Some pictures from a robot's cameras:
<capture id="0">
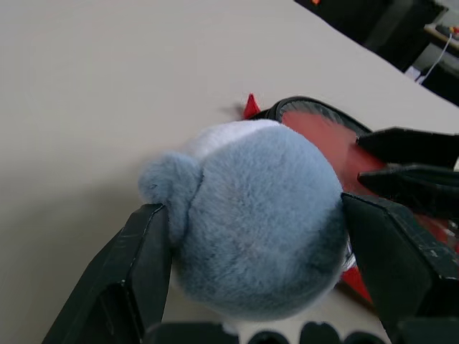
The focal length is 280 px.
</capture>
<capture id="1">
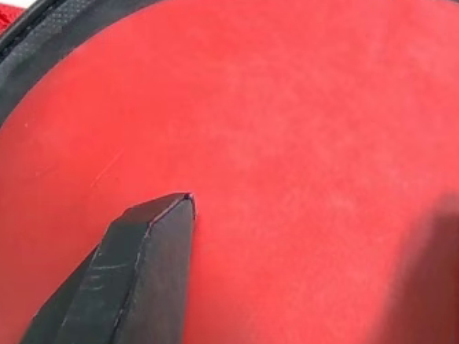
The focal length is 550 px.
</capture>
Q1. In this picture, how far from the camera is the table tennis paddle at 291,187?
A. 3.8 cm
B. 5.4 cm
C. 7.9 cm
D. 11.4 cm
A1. D

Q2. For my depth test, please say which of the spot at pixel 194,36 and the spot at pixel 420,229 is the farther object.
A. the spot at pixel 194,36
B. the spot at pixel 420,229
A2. A

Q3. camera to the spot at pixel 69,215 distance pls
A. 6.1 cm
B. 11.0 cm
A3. B

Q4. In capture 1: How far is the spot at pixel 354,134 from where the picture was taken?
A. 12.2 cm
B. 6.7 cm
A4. A

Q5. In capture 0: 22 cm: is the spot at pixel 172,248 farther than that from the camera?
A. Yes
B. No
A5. B

